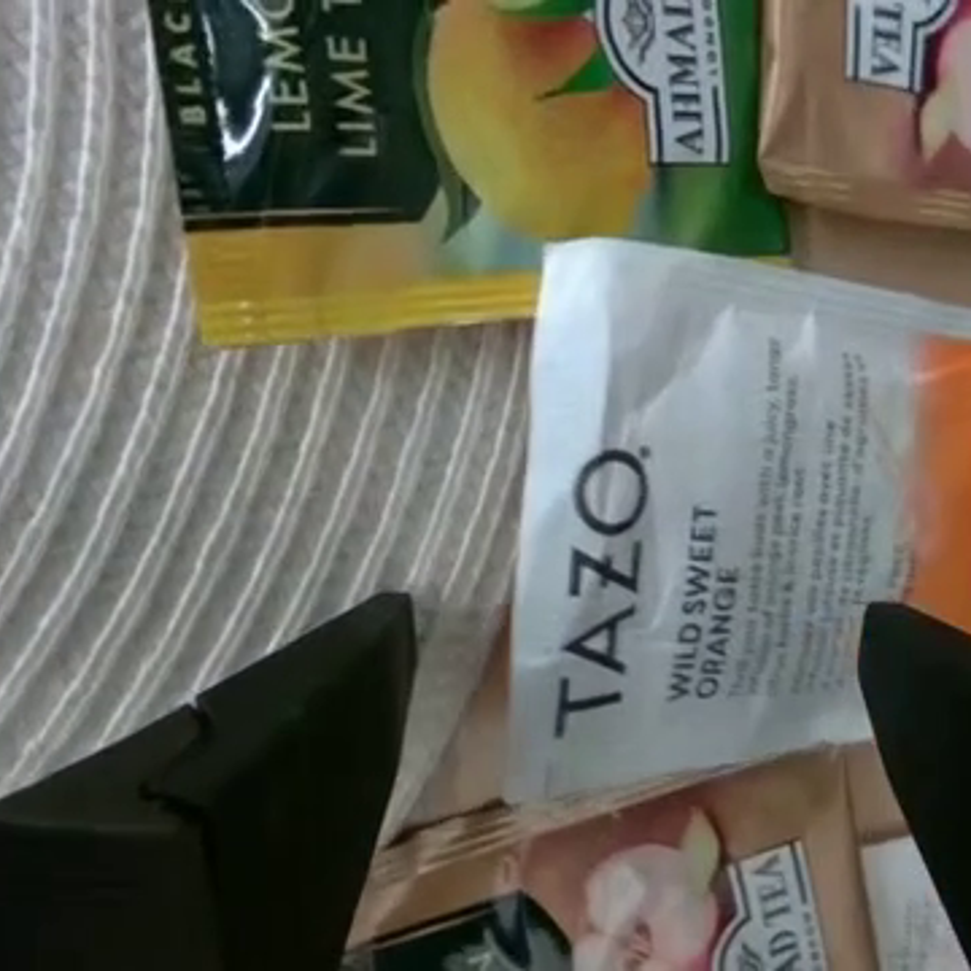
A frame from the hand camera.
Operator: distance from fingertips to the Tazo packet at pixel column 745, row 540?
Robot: 0.7 inches
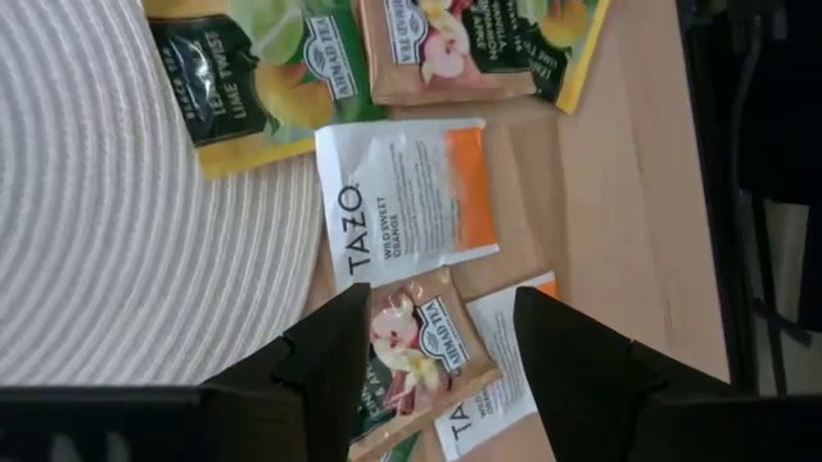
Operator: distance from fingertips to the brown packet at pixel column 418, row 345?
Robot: 3.4 inches
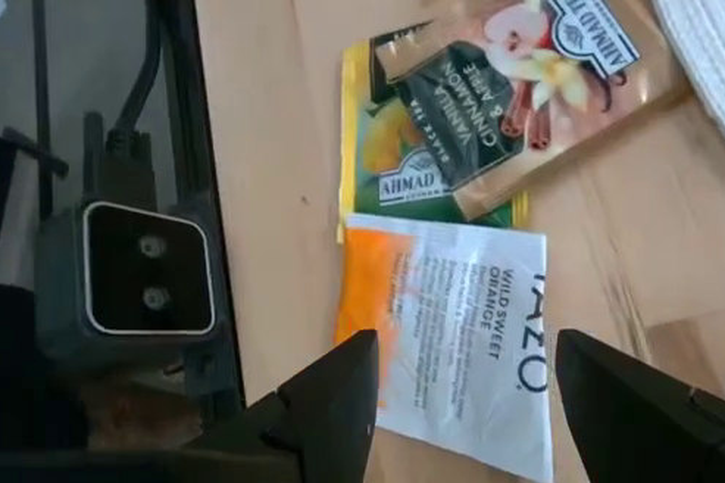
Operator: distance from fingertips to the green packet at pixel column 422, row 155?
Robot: 2.7 inches
